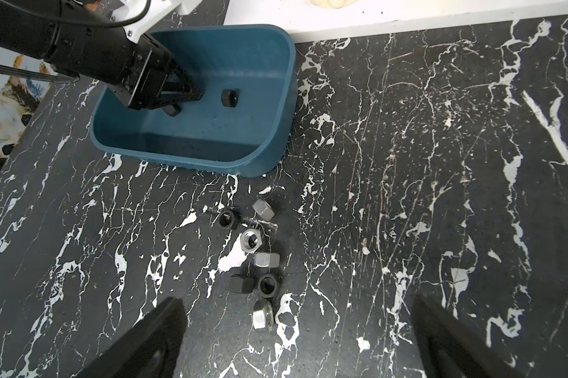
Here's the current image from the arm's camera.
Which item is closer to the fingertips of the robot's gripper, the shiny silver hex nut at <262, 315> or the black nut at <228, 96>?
the shiny silver hex nut
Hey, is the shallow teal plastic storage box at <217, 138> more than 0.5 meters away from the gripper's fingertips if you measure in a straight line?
no
